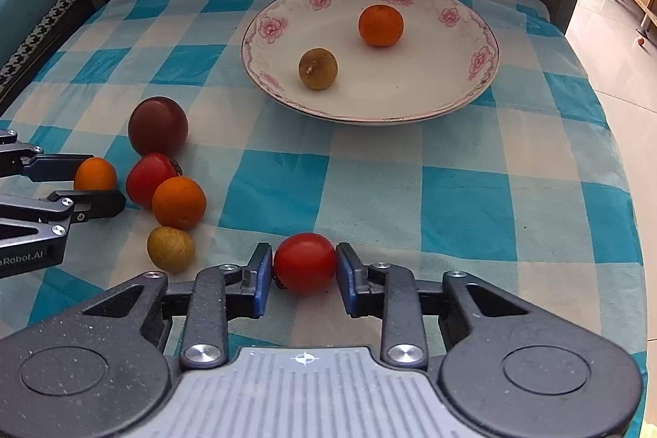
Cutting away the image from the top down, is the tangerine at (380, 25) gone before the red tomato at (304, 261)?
yes
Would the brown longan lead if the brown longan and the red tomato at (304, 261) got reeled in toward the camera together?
no
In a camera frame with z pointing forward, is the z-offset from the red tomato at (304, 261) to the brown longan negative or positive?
positive
